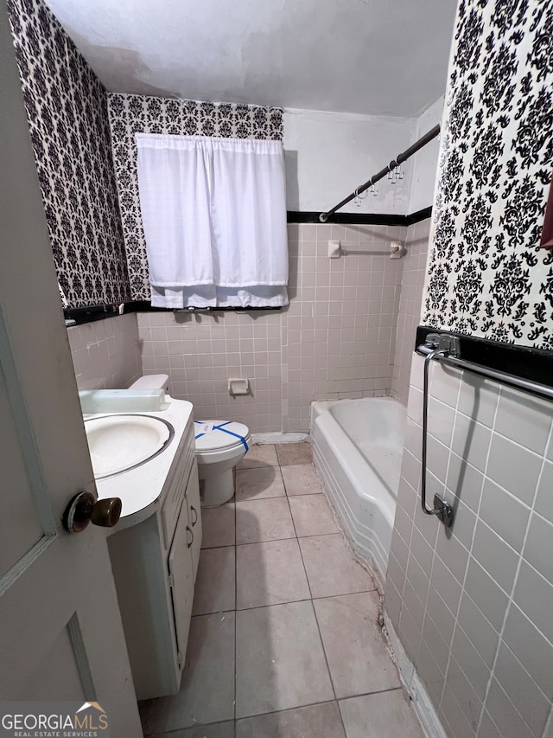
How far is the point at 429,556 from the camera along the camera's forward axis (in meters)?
0.79

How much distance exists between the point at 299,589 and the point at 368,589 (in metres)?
0.30

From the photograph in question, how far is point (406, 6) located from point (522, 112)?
3.73ft

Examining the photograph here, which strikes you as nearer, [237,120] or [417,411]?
[417,411]

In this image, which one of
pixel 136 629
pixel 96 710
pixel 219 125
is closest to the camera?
pixel 96 710

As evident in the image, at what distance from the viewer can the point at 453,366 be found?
0.66m

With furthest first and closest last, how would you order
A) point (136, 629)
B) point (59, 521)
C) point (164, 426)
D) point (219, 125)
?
point (219, 125) → point (164, 426) → point (136, 629) → point (59, 521)

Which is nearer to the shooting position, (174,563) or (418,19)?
(174,563)

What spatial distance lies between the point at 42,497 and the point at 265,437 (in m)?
1.98

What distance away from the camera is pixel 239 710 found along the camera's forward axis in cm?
89

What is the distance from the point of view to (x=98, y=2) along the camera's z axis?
42.0 inches

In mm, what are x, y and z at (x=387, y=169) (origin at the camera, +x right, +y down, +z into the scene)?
(529, -951, 1356)

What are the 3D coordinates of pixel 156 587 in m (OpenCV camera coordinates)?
(-0.31, 0.57, 0.74)

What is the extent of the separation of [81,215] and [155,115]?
0.85 m

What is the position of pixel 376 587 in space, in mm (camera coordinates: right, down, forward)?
(433, 949, 1235)

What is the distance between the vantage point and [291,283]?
78.6 inches

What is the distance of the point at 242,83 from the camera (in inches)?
59.7

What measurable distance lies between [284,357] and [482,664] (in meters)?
1.73

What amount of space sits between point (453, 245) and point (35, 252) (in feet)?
2.57

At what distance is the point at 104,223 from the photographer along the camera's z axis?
1544 mm

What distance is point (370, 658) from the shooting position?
1.00m

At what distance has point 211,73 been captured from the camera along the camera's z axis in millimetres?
1445

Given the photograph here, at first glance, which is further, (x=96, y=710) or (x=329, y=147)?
(x=329, y=147)
